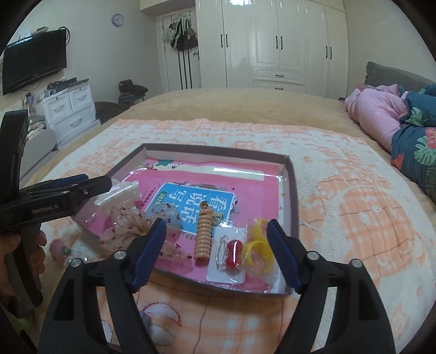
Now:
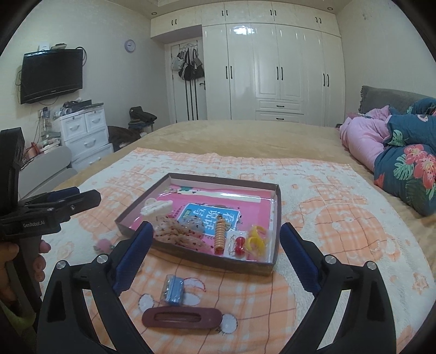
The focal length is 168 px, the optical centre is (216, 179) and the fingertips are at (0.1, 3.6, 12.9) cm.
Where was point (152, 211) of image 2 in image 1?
[109, 198]
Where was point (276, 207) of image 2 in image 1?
[287, 188]
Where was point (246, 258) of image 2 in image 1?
[243, 277]
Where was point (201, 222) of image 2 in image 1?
[176, 213]
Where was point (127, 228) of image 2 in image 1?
[81, 223]
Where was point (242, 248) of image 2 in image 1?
[237, 261]
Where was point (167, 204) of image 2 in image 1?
[131, 187]
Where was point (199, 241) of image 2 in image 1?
[171, 247]
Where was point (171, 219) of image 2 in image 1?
[131, 211]
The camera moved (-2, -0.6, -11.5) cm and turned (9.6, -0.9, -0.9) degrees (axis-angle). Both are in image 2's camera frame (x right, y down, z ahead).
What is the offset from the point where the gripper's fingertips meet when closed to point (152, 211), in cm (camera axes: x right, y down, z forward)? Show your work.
In image 1: (109, 198)
Lens distortion: too large to triangulate
Estimated depth: about 30.6 cm
Right of the camera: about -12.4 cm
Down from the camera: about 6.2 cm
Offset = (right, down, depth) - fingertips = (-12.4, 6.2, 30.6) - (0.1, 3.6, 12.9) = (-12.5, 2.6, 17.7) cm
Between the fingers? no
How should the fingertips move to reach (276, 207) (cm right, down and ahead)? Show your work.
In image 1: (287, 188)
Lens distortion: small
Without the rotation = (287, 188) rotated by (-9.6, 0.9, 0.9) degrees = (292, 218)
Parallax in x = 292 - 276 = 16 px
Pixels from centre = 292 - 216 = 76 px
Depth = (focal length * move right - pixels from centre * move ahead) / parallax = (168 * (-2) - 76 * (-11.5)) / 16 = (-336 - (-874)) / 16 = 538 / 16 = 33.6 cm
Right of the camera: about 12.7 cm
Down from the camera: about 6.0 cm
Offset = (right, down, depth) - fingertips = (12.7, 6.0, 33.6) - (0.1, 3.6, 12.9) = (12.6, 2.4, 20.7) cm
Between the fingers? no
